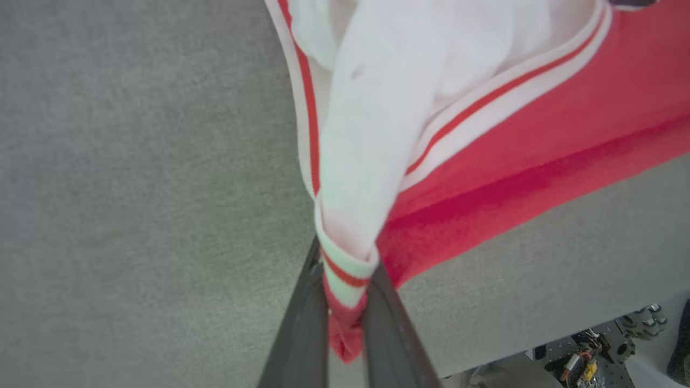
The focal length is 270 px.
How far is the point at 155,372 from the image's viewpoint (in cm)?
13.3

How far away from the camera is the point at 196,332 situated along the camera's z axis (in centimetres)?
12.9

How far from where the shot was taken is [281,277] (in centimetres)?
12.6

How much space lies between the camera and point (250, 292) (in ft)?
0.413

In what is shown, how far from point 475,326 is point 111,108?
0.756 feet

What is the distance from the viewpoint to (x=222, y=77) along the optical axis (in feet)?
0.332

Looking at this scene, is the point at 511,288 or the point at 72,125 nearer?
the point at 72,125

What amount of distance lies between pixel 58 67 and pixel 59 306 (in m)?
0.107

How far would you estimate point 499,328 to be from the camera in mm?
174

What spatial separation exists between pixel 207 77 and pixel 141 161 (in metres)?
0.043

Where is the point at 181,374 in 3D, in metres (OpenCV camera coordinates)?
(-0.084, 0.100, 0.135)

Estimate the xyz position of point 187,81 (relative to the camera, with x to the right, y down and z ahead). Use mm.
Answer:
(-59, -41, 100)

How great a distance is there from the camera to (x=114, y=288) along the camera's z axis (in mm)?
116

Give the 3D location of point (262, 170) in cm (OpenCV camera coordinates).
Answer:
(-3.3, -0.7, 11.1)

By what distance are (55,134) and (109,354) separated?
4.28 inches

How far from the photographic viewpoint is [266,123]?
0.107 meters

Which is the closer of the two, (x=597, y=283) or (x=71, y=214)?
(x=71, y=214)

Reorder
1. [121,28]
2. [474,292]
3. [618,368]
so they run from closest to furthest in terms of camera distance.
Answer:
[121,28], [474,292], [618,368]

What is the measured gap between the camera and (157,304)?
12.1 centimetres

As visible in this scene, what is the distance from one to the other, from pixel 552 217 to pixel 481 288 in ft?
0.203

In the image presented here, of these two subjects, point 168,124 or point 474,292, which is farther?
point 474,292

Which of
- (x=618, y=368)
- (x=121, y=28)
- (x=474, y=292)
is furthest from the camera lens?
(x=618, y=368)
